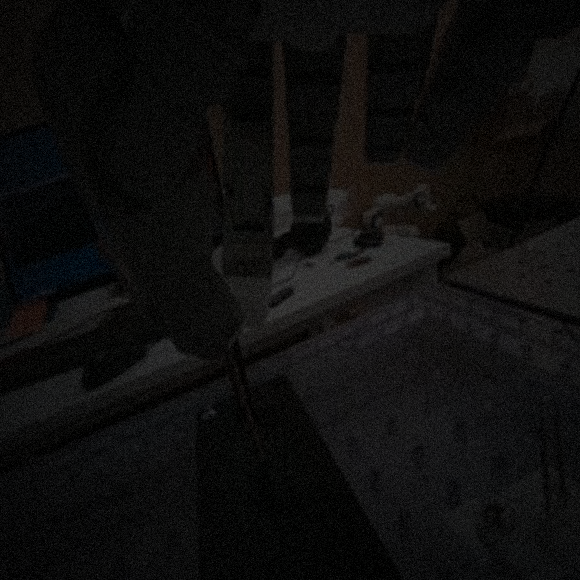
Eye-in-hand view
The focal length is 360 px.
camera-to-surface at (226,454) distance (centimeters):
20.2
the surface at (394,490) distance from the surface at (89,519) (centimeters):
17.2
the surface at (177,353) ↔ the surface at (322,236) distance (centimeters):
45.6
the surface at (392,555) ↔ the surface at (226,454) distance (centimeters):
10.1
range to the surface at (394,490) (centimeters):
16.2
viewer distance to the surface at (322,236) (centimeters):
91.8
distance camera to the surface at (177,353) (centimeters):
60.0
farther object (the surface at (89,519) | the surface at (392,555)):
surface at (89,519)
